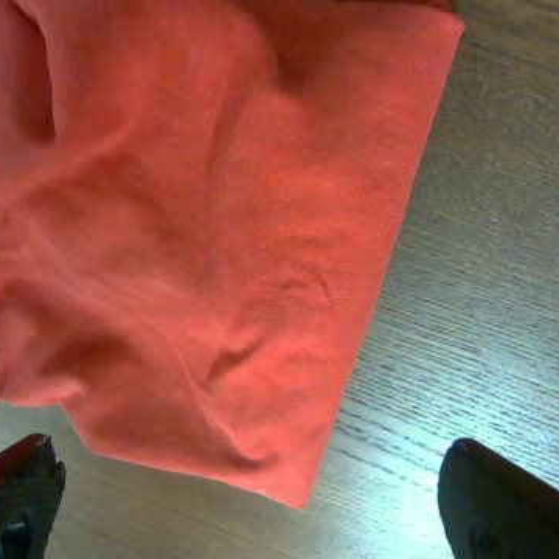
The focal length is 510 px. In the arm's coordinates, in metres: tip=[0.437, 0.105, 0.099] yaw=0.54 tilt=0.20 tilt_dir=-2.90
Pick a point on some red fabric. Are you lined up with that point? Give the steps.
Red fabric: pixel (86, 185)
Where the gripper would land: (293, 302)
Offset right in the picture ≈ -0.069 m
Offset up in the picture ≈ 0.035 m
Picture right, in the arm's axes = (cos(yaw), sin(yaw)) = (cos(0.54), sin(0.54)) = (0.858, 0.514)
Picture up, in the arm's axes = (-sin(yaw), cos(yaw)) = (-0.514, 0.858)
Move = offset right × picture right + offset up × picture up = -0.069 × (0.858, 0.514) + 0.035 × (-0.514, 0.858) = (-0.077, -0.005) m
Target = tip + move = (0.437, 0.105) + (-0.077, -0.005) = (0.360, 0.100) m
Length of the move = √((-0.077)² + (-0.005)²) = 0.077 m
Lined up (within 0.02 m)? 0.077 ≥ 0.02, so no
